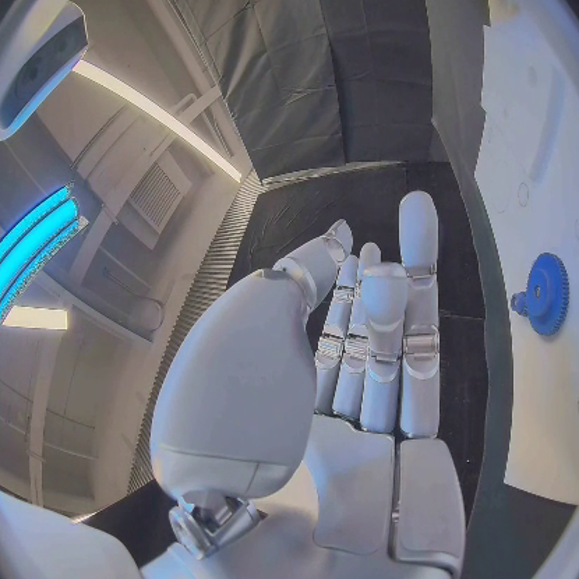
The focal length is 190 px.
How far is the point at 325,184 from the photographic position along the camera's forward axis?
1.115 metres

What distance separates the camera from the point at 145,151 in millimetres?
1135

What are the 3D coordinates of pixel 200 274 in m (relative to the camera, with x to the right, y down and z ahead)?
(-0.666, -0.098, 1.320)

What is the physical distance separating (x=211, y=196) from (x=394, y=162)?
1758 millimetres

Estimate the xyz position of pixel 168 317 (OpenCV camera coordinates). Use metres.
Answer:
(-0.994, 0.169, 1.354)

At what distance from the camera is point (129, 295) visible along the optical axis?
1328 millimetres

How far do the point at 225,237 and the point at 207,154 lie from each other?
0.643 metres

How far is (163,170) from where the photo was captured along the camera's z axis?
147.5 cm

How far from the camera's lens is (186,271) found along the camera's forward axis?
4.981ft

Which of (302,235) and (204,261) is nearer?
(302,235)

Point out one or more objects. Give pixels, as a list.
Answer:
- blue gear (550,292)

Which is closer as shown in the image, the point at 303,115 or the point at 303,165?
the point at 303,115

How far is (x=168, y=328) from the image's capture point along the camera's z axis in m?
1.291

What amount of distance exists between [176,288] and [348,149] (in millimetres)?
1558

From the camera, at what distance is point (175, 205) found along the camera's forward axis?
166.0cm

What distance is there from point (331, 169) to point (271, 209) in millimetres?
459

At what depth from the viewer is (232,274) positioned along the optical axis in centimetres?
113.5

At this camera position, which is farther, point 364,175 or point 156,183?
point 156,183
